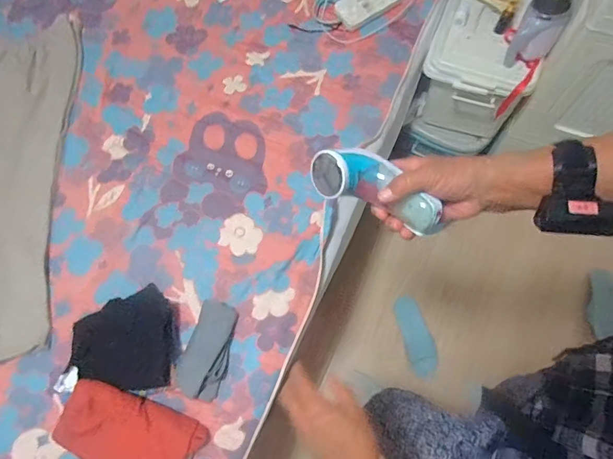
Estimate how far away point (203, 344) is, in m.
0.797
